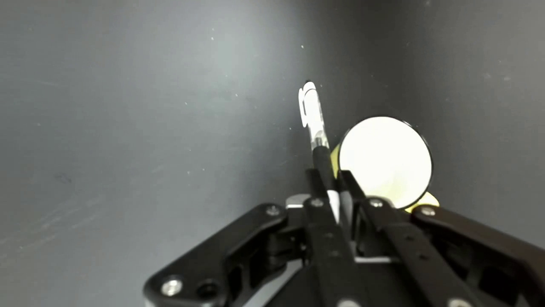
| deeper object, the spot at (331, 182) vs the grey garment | Not found. |
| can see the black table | Yes. |
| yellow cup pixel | (385, 160) |
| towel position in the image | Not in the image. |
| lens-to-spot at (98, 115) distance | 0.391 m. |
